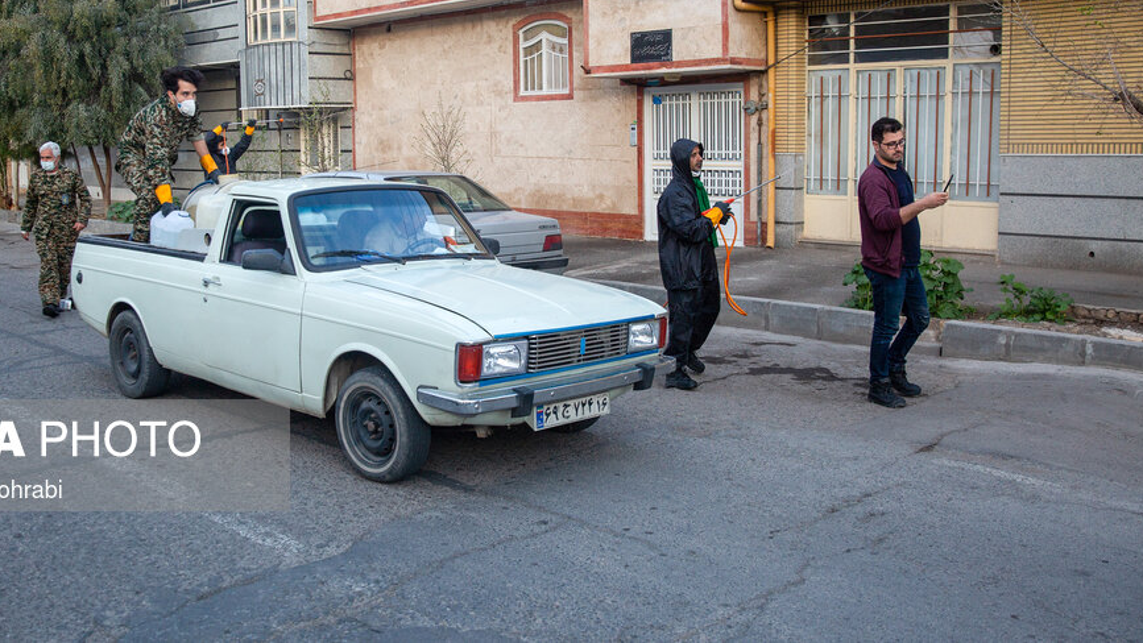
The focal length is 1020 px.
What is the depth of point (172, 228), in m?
7.492
